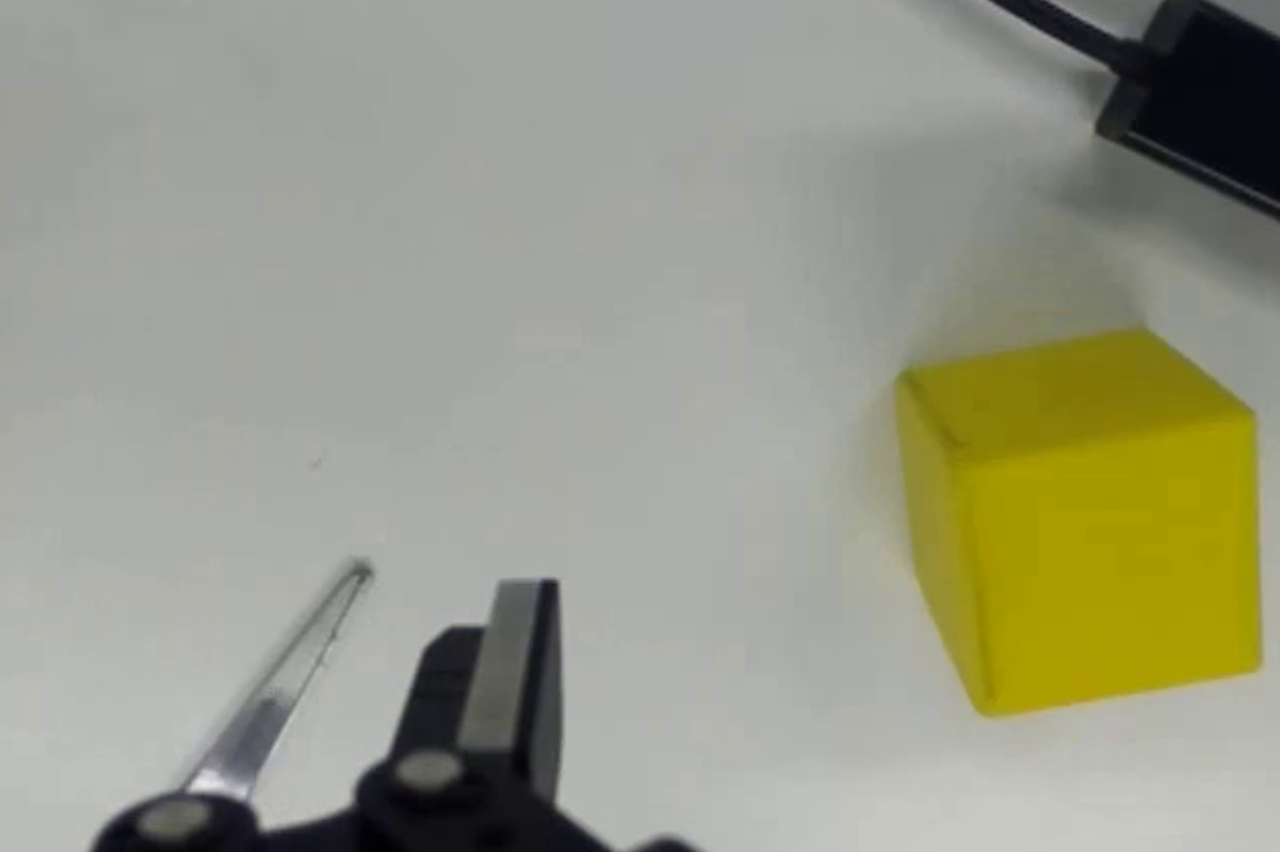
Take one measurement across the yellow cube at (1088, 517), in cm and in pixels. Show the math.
Real size ~ 6.7 cm
Edges: (1059, 341), (1118, 696)
Size in the image = sqrt((1118 - 1059)**2 + (696 - 341)**2) = 360 px
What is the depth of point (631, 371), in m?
0.270
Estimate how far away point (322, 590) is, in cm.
28.4
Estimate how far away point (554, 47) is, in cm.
24.8
